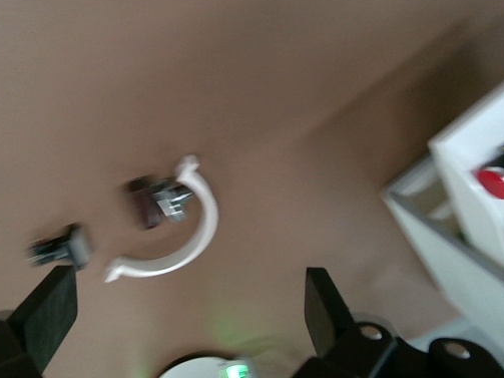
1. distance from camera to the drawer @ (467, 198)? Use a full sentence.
The photo places the drawer @ (467, 198) at a depth of 41.7 cm.
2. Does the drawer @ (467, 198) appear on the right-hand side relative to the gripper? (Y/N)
Y
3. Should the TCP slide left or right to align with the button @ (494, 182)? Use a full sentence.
To line up with the button @ (494, 182), the gripper must shift right.
